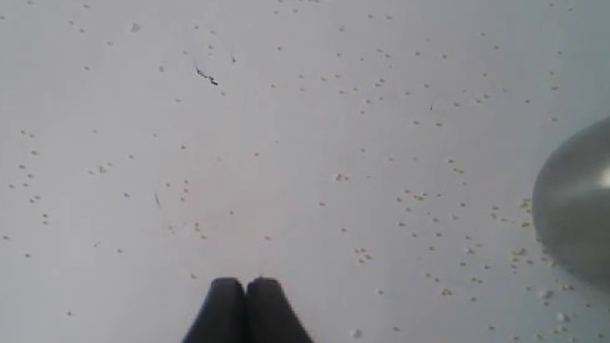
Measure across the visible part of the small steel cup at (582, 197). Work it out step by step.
Physical size ≈ 6.4 cm
Endpoints: (582, 131), (582, 278)
Apparent size = 278 − 131 = 147 px
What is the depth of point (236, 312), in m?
0.099
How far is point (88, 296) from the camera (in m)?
0.289
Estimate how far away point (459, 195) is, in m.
0.297
